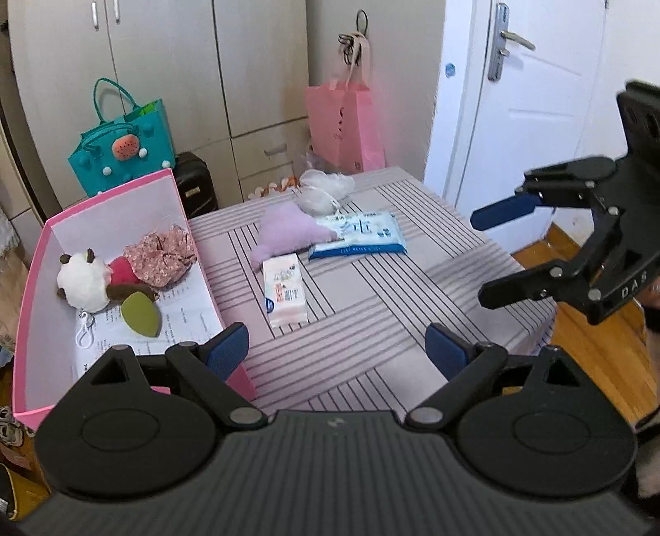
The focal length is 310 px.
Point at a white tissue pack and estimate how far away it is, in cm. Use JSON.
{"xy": [283, 278], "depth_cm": 33.9}
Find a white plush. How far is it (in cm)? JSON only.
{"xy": [83, 280], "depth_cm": 27.3}
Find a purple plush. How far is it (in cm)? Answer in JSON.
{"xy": [287, 229], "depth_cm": 38.0}
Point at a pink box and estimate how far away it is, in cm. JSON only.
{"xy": [113, 220], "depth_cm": 34.1}
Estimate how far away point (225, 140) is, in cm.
104.7
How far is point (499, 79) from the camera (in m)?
0.633
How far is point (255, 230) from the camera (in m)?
0.435
